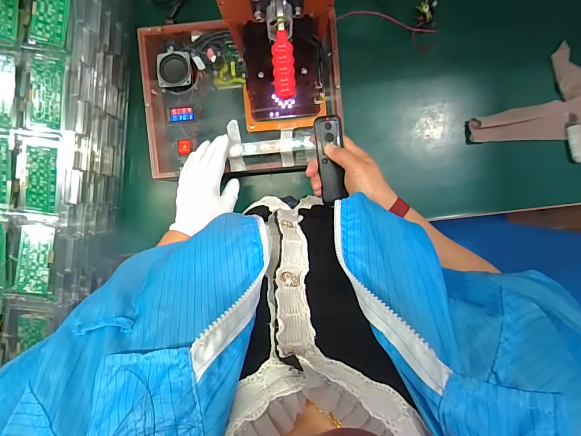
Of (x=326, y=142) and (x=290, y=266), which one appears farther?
(x=326, y=142)

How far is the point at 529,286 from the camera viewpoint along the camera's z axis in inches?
13.41

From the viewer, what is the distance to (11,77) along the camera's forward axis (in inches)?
18.78

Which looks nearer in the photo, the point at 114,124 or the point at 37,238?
the point at 37,238

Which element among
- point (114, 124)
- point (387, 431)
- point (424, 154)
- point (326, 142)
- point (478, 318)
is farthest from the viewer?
point (424, 154)

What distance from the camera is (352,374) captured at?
0.21 meters

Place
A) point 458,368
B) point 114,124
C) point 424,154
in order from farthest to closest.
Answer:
point 424,154, point 114,124, point 458,368

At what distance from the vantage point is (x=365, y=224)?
300mm

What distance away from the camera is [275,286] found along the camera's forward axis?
258 mm

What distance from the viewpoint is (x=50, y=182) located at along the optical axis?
0.49m

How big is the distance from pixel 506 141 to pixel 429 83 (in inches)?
6.55

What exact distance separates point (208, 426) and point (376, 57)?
61.4 centimetres

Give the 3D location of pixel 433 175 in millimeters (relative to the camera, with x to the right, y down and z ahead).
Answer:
(266, -79, 657)

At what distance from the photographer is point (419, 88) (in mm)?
628

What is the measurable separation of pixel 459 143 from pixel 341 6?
315mm

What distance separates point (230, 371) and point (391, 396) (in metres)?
0.10

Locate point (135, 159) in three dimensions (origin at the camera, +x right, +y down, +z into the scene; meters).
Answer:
(-0.298, -0.113, 0.661)

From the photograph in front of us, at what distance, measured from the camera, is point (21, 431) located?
190 mm

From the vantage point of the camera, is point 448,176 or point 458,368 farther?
point 448,176

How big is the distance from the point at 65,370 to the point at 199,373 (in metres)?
0.10

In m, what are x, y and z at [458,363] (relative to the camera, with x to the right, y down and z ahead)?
(0.100, 0.087, 0.212)

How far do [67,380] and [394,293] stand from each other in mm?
220

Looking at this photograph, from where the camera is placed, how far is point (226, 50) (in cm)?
58.8
